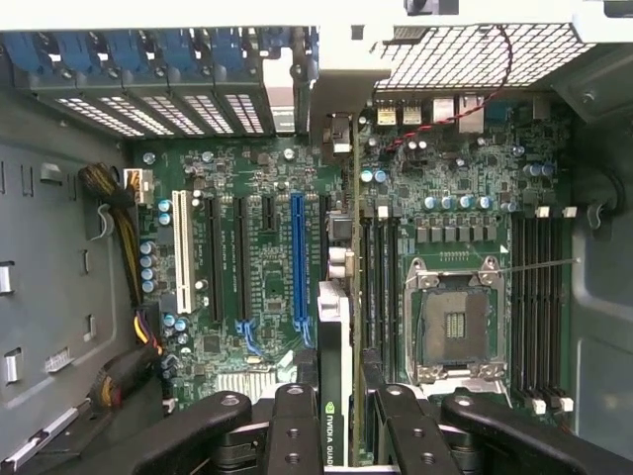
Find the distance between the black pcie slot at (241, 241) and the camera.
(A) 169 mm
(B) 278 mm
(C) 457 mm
(B)
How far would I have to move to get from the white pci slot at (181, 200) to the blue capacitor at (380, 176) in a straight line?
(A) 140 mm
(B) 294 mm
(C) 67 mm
(A)
